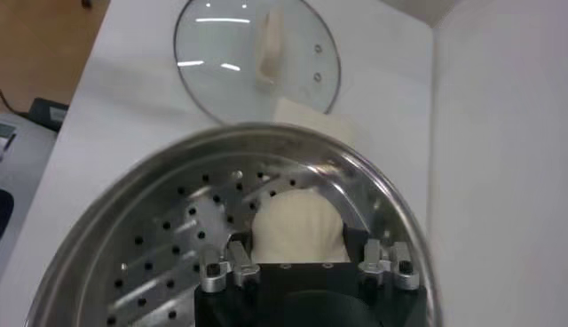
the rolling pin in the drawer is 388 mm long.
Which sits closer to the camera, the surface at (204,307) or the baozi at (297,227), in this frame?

The surface at (204,307)

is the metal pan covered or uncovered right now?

it's uncovered.

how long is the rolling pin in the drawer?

the rolling pin is 388 mm long.

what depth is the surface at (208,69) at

Approx. 455 millimetres

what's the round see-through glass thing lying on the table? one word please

lid

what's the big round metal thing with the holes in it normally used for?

it's normally used for steaming food.

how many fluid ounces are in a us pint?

there are 16 fluid ounces in a us pint.

